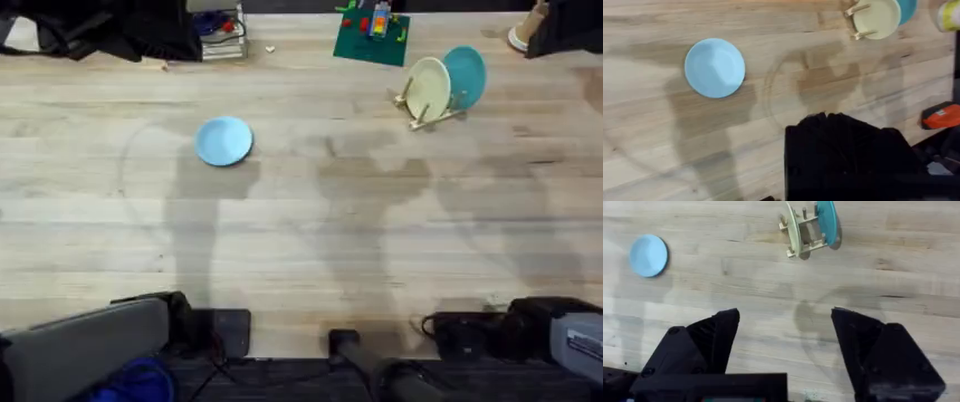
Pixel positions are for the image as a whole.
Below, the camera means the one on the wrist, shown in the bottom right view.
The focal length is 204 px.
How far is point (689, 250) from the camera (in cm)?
54.1
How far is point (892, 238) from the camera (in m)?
0.462
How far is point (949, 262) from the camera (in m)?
0.443
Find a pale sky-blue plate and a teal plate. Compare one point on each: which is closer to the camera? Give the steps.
Pale sky-blue plate: at (648, 255), depth ≈ 55.5 cm
Teal plate: at (826, 222), depth ≈ 42.1 cm
Compare the depths: 42.1 < 55.5
Closer to the camera: teal plate
